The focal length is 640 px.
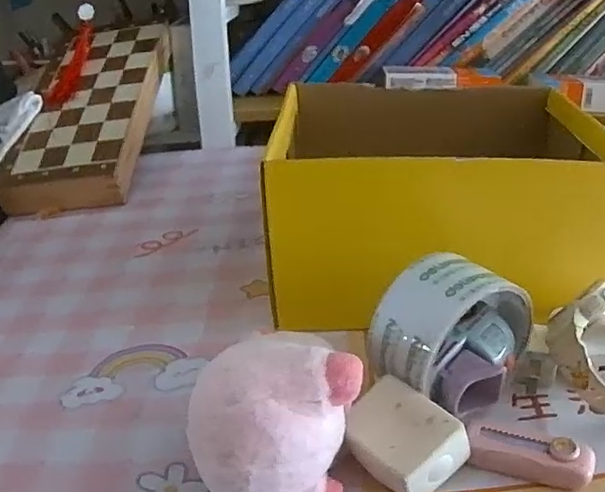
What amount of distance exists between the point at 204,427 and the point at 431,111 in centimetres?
37.1

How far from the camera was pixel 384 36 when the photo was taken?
78.6cm

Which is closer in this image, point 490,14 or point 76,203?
point 76,203

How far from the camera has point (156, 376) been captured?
380 mm

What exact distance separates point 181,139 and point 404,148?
377mm

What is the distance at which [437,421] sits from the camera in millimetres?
279

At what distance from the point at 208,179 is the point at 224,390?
0.44 metres

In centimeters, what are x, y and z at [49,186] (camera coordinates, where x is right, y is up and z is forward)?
(-25.5, 6.6, 61.0)

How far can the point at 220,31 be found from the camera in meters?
0.71

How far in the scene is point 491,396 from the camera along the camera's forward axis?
12.47 inches

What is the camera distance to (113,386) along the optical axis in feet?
1.23

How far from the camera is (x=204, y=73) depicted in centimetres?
73.3

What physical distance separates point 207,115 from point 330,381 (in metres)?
0.56

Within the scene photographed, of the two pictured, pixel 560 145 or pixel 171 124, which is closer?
pixel 560 145

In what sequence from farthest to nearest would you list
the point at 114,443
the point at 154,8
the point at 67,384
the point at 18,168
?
1. the point at 154,8
2. the point at 18,168
3. the point at 67,384
4. the point at 114,443

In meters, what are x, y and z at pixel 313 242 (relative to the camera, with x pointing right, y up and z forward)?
(0.006, 0.002, 0.380)

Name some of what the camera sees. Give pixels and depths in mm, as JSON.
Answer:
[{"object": "open yellow cardboard box", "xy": [451, 219], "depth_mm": 363}, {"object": "round pink plush pig", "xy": [272, 432], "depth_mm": 247}]

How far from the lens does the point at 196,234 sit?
21.75 inches
